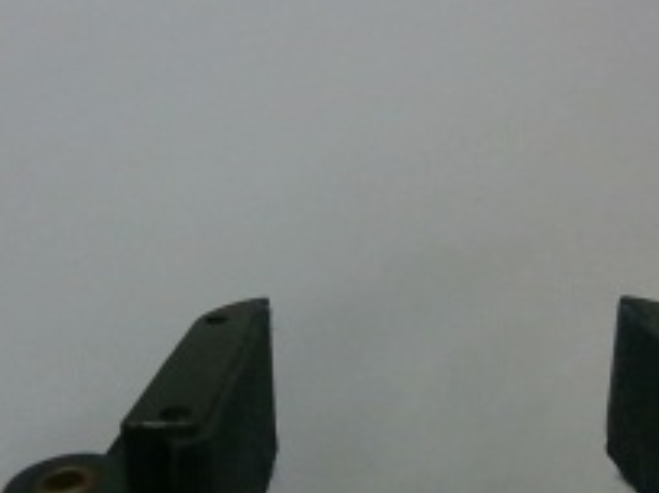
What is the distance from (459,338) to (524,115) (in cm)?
9.3

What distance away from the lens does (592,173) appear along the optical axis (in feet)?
0.702

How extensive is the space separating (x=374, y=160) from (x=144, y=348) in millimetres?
91

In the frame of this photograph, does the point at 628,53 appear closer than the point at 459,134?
No

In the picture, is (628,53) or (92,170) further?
(628,53)

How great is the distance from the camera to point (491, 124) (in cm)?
23.1

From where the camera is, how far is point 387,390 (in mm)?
168

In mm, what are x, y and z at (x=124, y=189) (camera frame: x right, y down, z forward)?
(-61, -17, 220)

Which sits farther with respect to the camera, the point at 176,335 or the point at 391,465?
the point at 176,335

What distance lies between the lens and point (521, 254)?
19.4 centimetres

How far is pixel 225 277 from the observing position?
195mm

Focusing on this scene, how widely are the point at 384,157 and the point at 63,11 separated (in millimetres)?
148

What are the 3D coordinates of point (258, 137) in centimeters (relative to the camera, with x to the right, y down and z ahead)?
(-2.2, -3.4, 23.3)

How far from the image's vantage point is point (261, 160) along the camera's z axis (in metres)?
0.225

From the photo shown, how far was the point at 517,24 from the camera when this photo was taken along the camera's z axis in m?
0.269

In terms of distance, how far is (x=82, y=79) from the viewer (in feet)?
0.843

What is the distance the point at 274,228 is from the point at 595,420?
102 mm

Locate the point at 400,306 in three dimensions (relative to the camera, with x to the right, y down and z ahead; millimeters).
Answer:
(19, 16, 185)

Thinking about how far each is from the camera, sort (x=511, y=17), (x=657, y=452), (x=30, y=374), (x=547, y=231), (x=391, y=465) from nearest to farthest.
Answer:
(x=657, y=452) → (x=391, y=465) → (x=30, y=374) → (x=547, y=231) → (x=511, y=17)

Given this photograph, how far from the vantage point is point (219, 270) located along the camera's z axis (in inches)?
7.74

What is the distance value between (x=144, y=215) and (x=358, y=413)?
3.58 inches

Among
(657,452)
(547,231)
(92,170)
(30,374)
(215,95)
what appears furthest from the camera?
(215,95)

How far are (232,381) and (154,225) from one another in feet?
0.449
